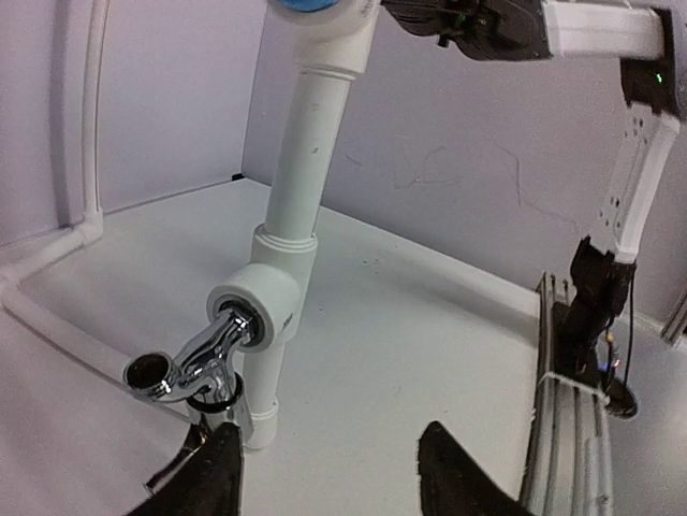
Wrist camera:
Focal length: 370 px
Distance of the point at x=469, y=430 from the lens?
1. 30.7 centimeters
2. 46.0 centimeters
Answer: 1
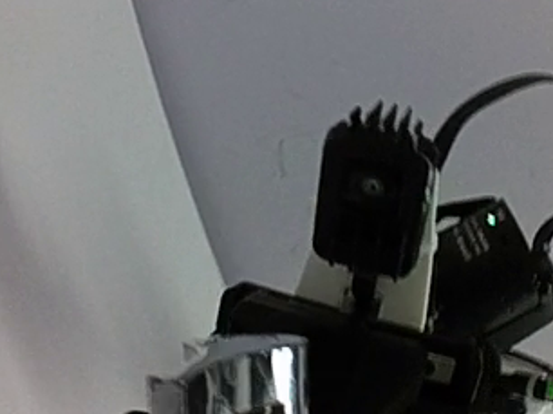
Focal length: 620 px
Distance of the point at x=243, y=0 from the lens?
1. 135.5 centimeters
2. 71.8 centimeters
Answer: 2
